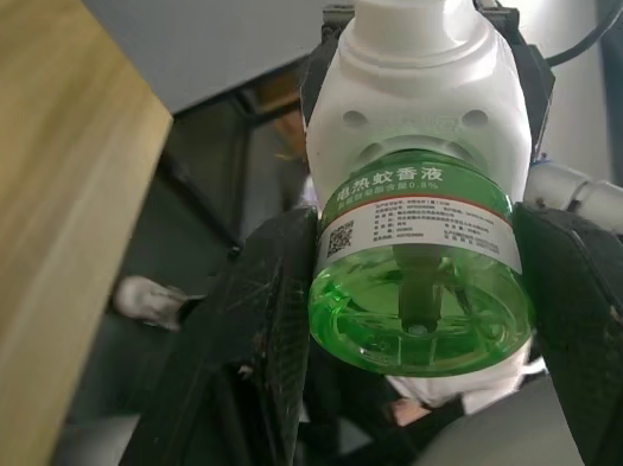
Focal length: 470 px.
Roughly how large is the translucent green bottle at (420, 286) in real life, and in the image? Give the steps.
Physical size: about 4.5 cm
Edges: (420, 151), (420, 376)
Size in the image = 376 - 151 = 225 px
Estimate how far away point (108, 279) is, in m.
0.348
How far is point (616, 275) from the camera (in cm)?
6.7
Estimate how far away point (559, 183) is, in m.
0.336
